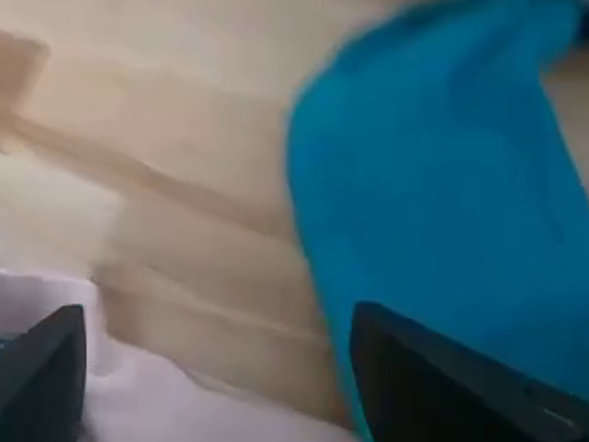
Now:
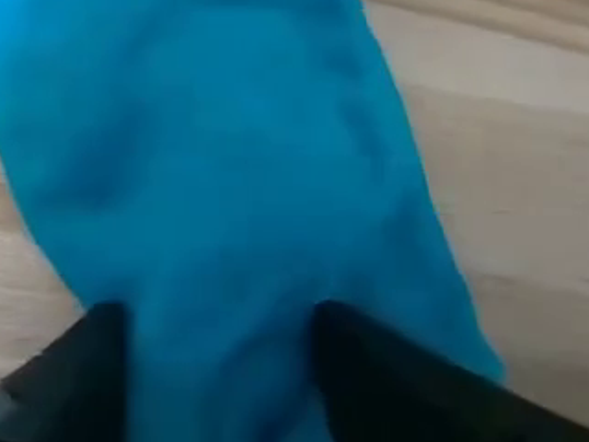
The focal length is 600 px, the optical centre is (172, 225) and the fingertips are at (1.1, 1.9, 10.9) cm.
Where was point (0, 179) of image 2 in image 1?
[288, 213]
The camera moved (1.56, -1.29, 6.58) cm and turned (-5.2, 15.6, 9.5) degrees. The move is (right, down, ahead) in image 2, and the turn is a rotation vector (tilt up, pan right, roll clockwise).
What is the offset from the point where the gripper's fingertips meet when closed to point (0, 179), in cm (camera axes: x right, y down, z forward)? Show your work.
Match in image 1: (288, 213)
Lens distortion: small
Without the rotation = (288, 213) rotated by (5.2, -15.6, -9.5) degrees = (116, 153)
Shift in x = 116 - 0 = 116 px
Pixels from centre = 116 - 172 = -56 px
Depth = (focal length * move right - pixels from centre * move ahead) / shift = (600 * 1.56 - (-56) * 6.58) / 116 = (936 - (-368.48)) / 116 = 1304.48 / 116 = 11.2 cm
Right of the camera = (x - centre x) * depth / focal length = (0 - 172) * 11.2 / 600 = -3.2 cm
Down from the camera = (y - centre y) * depth / focal length = (179 - 225) * 11.2 / 600 = -0.9 cm
From the fingertips = (right, down, depth) - fingertips = (-3.2, -0.9, 11.2) - (1.1, 1.9, 10.9) = (-4.3, -2.8, 0.3) cm
Would closing now pinch that exact spot? no
